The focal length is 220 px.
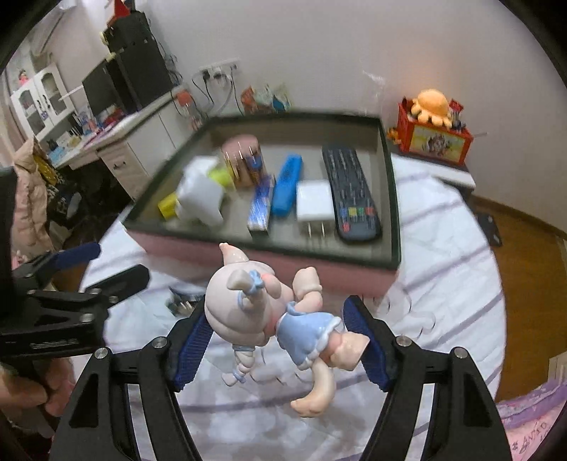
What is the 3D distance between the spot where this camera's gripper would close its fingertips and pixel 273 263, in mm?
48

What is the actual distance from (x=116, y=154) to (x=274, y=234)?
105.4cm

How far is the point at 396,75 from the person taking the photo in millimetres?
648

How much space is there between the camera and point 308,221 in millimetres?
210

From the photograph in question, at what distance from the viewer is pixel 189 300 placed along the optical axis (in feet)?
0.639

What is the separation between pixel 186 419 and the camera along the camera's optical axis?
0.433 ft

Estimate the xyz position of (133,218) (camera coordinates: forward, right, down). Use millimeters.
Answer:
(221, -176, -30)

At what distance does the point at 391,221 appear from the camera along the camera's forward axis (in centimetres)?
16.3

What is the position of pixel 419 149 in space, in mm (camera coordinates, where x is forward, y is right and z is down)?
(730, 594, -397)

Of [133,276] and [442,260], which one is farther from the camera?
[442,260]

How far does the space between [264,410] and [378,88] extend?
3.340 ft

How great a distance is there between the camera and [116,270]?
23.8cm

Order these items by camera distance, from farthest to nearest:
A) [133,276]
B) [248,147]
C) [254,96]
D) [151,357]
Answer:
[254,96] → [248,147] → [133,276] → [151,357]

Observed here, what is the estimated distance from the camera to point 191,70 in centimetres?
86.8

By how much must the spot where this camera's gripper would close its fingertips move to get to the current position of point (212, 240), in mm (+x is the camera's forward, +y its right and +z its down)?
(43, -56, -38)

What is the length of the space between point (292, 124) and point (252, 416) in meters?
0.360

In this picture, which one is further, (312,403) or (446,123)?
(446,123)

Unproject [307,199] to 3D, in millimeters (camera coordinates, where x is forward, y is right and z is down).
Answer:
(218, 29, -44)

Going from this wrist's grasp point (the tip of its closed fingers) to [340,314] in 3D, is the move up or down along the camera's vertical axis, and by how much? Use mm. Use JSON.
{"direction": "down", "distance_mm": 24}

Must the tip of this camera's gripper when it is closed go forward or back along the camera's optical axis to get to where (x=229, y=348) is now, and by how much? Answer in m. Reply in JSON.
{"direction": "forward", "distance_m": 0.041}

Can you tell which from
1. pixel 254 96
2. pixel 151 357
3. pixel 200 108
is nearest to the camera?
pixel 151 357

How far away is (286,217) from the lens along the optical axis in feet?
0.775

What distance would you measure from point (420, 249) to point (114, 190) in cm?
197.9

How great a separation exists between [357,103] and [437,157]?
0.454 meters

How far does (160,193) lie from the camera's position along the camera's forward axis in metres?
0.259

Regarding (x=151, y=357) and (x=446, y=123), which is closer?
(x=151, y=357)

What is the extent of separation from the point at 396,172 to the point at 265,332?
0.271 metres
